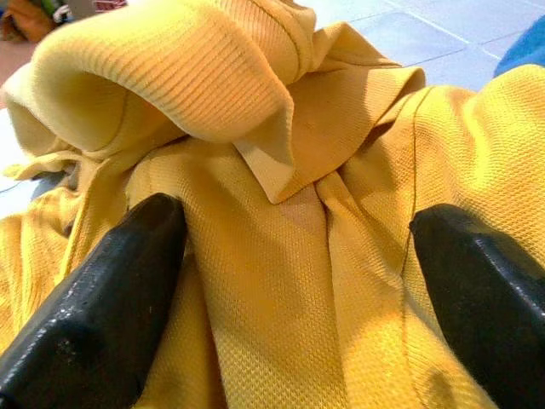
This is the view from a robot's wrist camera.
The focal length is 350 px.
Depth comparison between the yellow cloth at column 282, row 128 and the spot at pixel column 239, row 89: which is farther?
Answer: The yellow cloth at column 282, row 128 lies farther out.
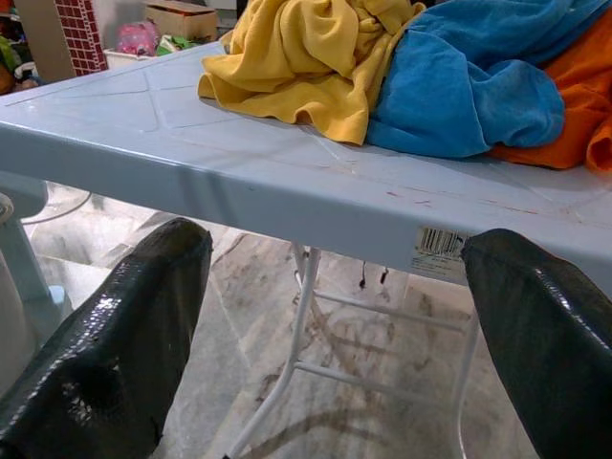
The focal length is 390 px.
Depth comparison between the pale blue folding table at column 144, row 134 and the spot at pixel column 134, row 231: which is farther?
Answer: The spot at pixel column 134, row 231 lies farther out.
